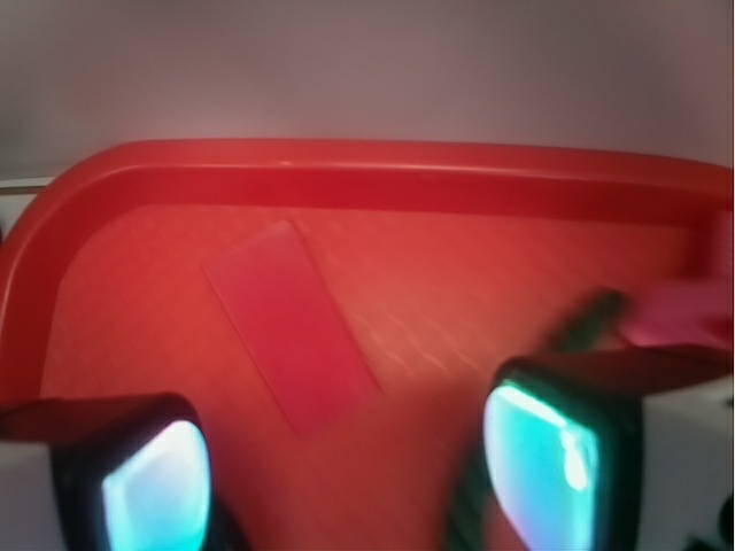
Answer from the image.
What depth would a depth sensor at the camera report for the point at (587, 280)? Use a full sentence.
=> The depth of the point at (587, 280) is 12.6 centimetres.
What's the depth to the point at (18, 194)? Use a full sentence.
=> From the viewpoint of this photo, the point at (18, 194) is 16.2 centimetres away.
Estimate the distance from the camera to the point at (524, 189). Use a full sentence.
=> The camera is separated from the point at (524, 189) by 12.6 centimetres.
